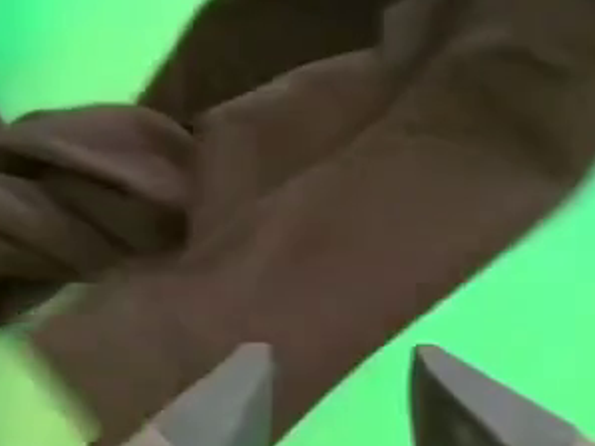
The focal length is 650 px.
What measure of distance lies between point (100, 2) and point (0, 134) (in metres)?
0.134

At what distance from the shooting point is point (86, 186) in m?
0.332

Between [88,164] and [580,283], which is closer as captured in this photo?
[88,164]

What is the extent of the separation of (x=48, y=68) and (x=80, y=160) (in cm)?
12.4

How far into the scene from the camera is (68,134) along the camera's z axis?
0.339 meters

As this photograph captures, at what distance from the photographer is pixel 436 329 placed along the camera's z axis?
42.2 cm

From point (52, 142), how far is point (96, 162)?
1.04 inches

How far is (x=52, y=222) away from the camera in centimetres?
32.5

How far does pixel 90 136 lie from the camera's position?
1.119ft

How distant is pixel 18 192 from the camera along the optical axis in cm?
32.9

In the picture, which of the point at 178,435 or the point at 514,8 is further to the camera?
the point at 514,8

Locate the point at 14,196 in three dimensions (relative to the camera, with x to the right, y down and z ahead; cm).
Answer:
(-14.7, -1.4, 32.7)

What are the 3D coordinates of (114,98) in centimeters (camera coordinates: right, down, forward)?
(-12.1, -8.1, 42.2)

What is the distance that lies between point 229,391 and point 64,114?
0.303 metres

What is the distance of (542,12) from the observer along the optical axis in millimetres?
230

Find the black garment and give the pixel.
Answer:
(277, 200)

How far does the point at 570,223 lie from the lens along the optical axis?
464 millimetres
